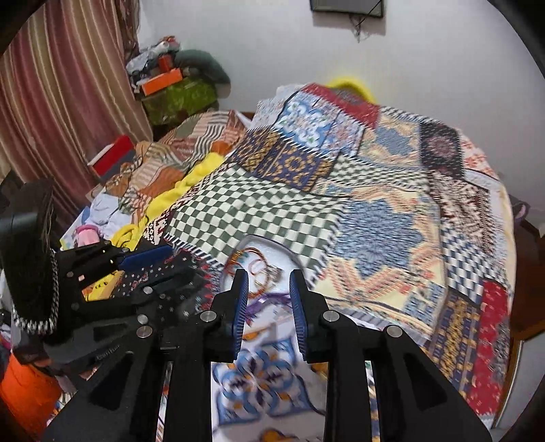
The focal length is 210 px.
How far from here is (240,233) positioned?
0.319m

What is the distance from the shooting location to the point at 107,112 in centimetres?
113.1

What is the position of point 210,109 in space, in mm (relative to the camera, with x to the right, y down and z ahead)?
(-463, -970, 1542)

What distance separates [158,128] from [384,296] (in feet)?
6.097

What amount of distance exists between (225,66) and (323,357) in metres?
1.743

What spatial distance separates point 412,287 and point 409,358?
0.177m

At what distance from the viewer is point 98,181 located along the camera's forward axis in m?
0.879

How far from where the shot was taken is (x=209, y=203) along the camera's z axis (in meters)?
0.345

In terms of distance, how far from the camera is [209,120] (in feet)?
3.032

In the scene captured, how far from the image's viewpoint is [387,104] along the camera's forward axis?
38.07 inches

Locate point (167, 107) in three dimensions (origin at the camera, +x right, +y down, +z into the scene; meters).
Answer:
(-0.711, -0.846, 1.227)

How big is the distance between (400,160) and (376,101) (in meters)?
0.891

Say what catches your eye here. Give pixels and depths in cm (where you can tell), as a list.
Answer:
- bangles (255, 269)
- tray (286, 255): 25.3 cm
- striped curtain (68, 85)

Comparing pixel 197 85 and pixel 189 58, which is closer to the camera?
pixel 189 58

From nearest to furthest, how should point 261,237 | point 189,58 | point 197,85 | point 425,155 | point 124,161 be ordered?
point 261,237, point 425,155, point 124,161, point 189,58, point 197,85

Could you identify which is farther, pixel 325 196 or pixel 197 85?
pixel 197 85

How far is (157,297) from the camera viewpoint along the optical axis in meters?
0.136

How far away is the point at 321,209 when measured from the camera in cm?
31.4
